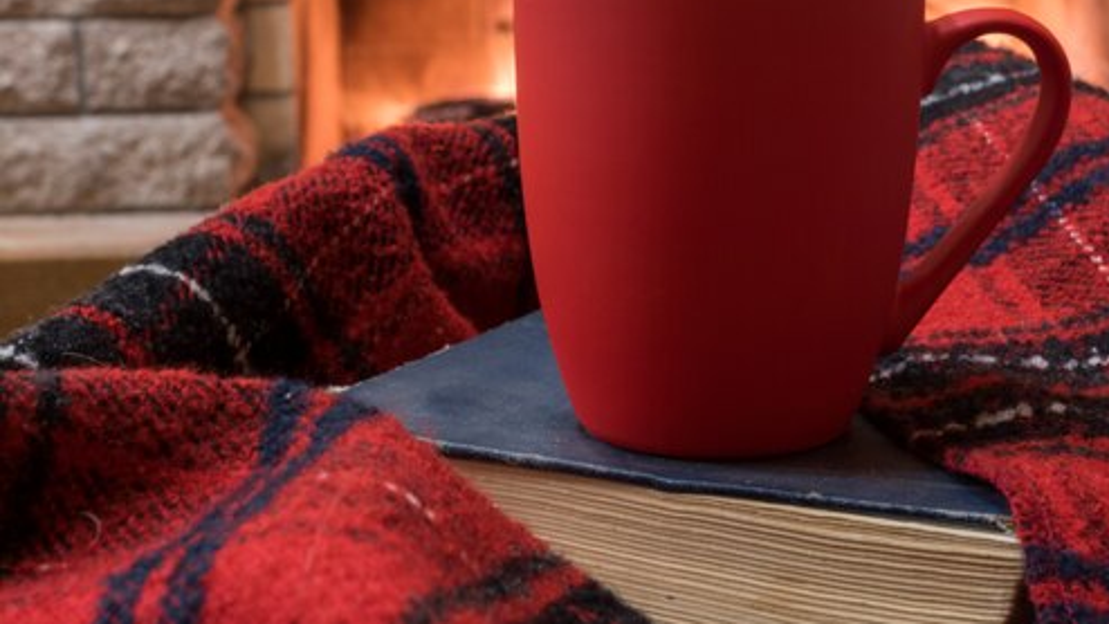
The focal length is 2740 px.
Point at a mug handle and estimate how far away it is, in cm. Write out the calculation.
Location: (1009, 176)
Edge pixels: (896, 346), (1027, 19)
Span in pixels = sqrt((1027 - 896)^2 + (346 - 19)^2) = 352 px
Actual span: about 7.4 cm
Depth = focal length * actual span / span in pixels = 2740 * 7.4 / 352 = 57.6 cm
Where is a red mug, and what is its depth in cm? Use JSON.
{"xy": [735, 169], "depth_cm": 53.5}
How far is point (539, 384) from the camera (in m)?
0.590
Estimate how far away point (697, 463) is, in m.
0.548
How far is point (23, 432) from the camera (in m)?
0.514
